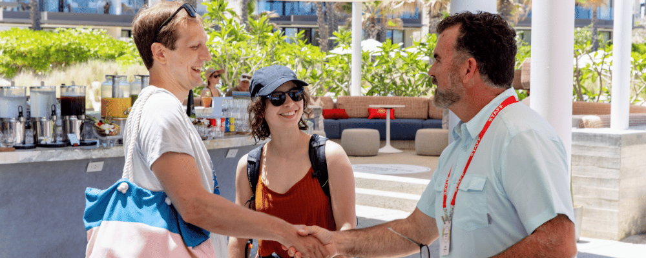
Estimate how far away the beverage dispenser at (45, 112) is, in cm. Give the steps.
Opposite edges: (40, 86), (50, 146)
Actual size ≈ 37.1 cm
Size in the image = √((50 - 40)² + (146 - 86)²) = 61 px
Focal length ≈ 620 px
Depth = focal length · actual size / size in the image = 620 · 37.1 / 61 = 377.1 cm
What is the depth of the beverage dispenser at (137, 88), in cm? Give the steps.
Opposite edges: (134, 75), (133, 103)
Actual size ≈ 19.5 cm
Size in the image = √((134 - 133)² + (103 - 75)²) = 28 px
Depth = focal length · actual size / size in the image = 620 · 19.5 / 28 = 431.8 cm
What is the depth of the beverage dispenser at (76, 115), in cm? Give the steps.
Opposite edges: (74, 85), (80, 145)
Actual size ≈ 36.9 cm
Size in the image = √((80 - 74)² + (145 - 85)²) = 60 px
Depth = focal length · actual size / size in the image = 620 · 36.9 / 60 = 381.3 cm
